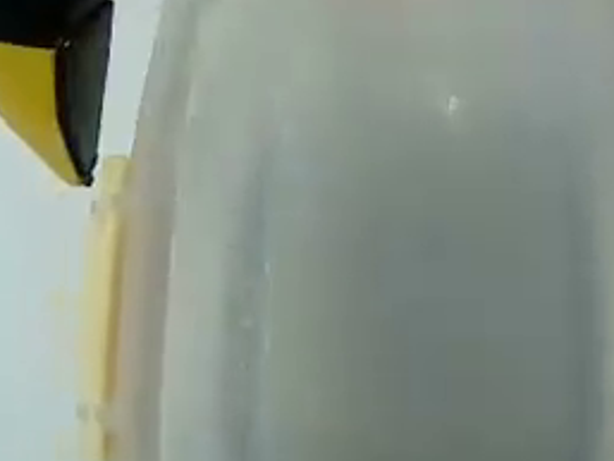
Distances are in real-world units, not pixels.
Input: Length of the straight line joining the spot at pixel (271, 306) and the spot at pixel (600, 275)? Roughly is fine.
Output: about 11 cm
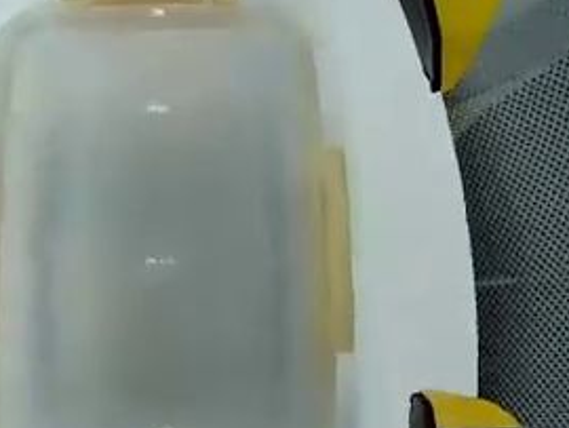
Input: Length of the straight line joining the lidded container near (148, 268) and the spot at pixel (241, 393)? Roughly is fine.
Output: about 7 cm
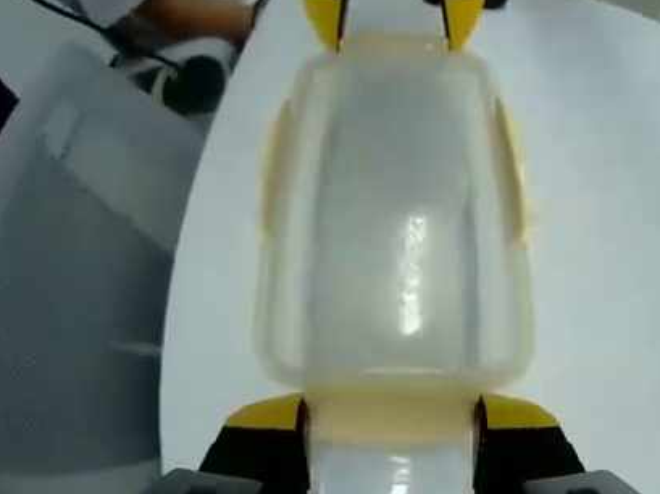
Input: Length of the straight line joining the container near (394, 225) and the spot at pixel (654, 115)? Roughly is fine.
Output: about 32 cm
